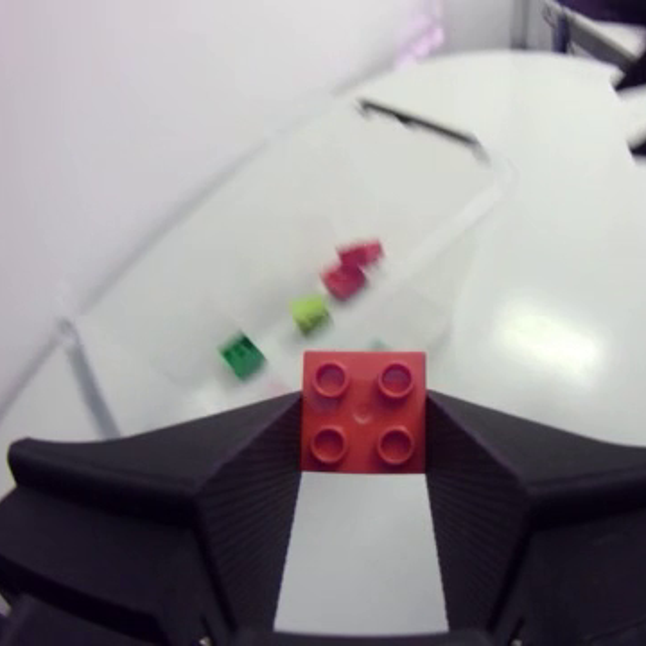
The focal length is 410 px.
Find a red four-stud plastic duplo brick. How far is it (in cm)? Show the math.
Location: (365, 411)
Opposite edges: (362, 352), (362, 472)
Size in pixels = 472 − 352 = 120 px
Physical size ≈ 3.1 cm
Depth = focal length × physical size ÷ size in pixels = 410 × 3.1 ÷ 120 = 10.6 cm
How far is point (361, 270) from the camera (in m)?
0.394
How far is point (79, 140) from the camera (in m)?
0.369
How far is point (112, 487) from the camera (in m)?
0.037
